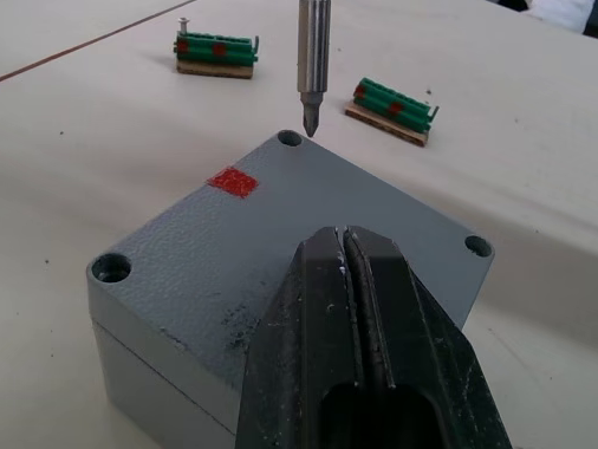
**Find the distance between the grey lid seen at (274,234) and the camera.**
0.116m

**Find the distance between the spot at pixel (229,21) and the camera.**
0.328m

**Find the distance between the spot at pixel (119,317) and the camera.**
0.097m

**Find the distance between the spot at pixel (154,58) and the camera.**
0.270m

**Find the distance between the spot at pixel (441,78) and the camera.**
0.339m

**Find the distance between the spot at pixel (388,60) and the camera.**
0.340m

